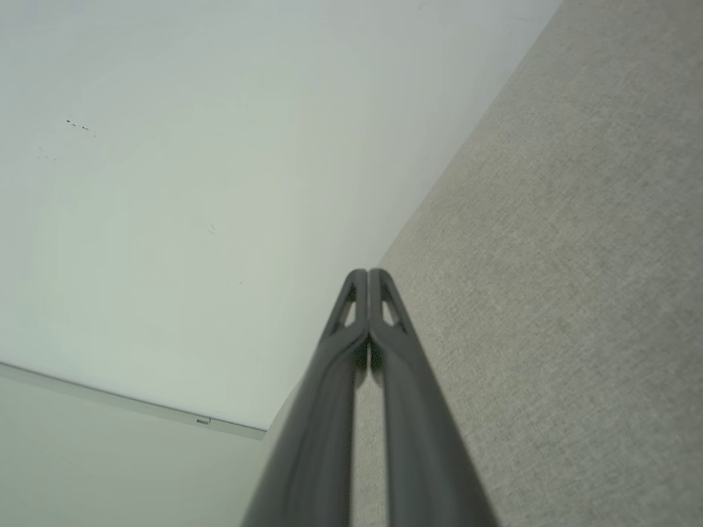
What is the Euclidean distance between the surface at (497, 375) and the surface at (206, 408)?
Answer: Roughly 102.0cm.
How far from the camera would you say the surface at (302, 203) is?
Answer: The camera is 65.6cm from the surface at (302, 203).
Depth to the surface at (27, 187), please.
Answer: About 64.9cm from the camera.
does the surface at (189, 271) sit further than 100cm away from the lens
Answer yes or no.
Answer: No.
